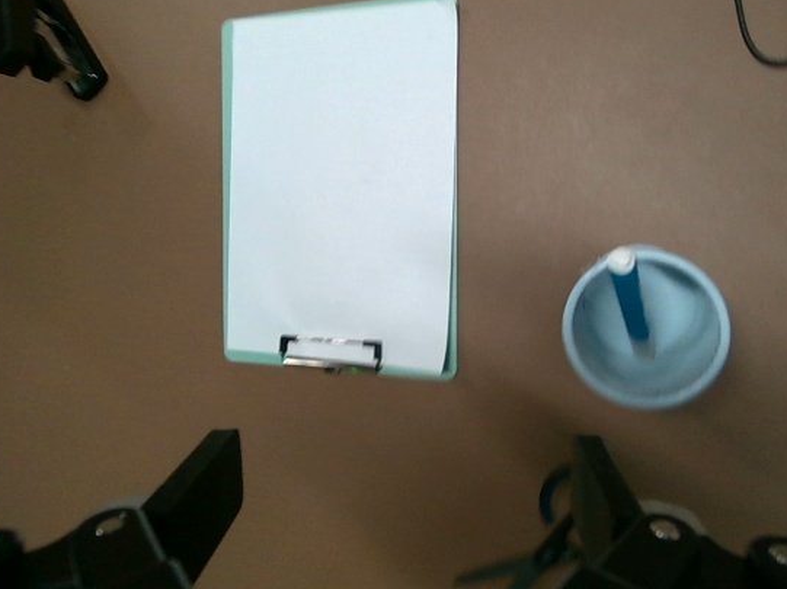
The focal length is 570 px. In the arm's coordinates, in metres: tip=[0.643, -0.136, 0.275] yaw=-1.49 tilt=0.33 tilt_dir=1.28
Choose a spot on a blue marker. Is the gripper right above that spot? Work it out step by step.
Blue marker: at (630, 297)
Where the gripper would land: (541, 320)
Offset right in the image ≈ 0.063 m
Offset up in the image ≈ 0.028 m
Image right, in the arm's axes = (cos(yaw), sin(yaw)) = (cos(-1.49), sin(-1.49)) = (0.081, -0.997)
Image up, in the arm's axes = (-sin(yaw), cos(yaw)) = (0.997, 0.081)
Move = offset right × image right + offset up × image up = 0.063 × (0.081, -0.997) + 0.028 × (0.997, 0.081) = (0.033, -0.061) m
Goal = tip + move = (0.643, -0.136) + (0.033, -0.061) = (0.676, -0.197) m
Length of the move = √(0.033² + (-0.061)²) = 0.069 m
Lined up (within 0.02 m)? 0.069 ≥ 0.02, so no
